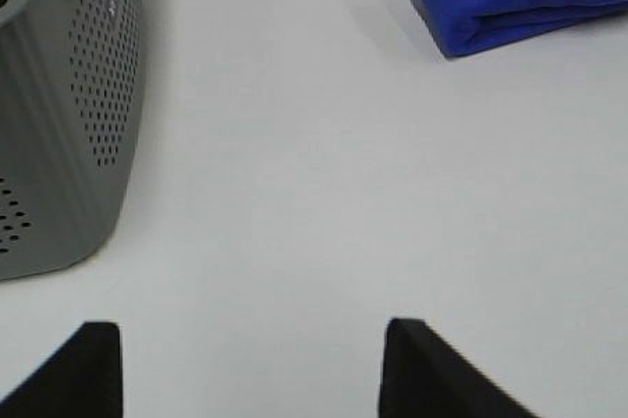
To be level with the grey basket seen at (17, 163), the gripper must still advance 24.8 centimeters.
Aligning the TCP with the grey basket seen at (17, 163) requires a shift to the left.
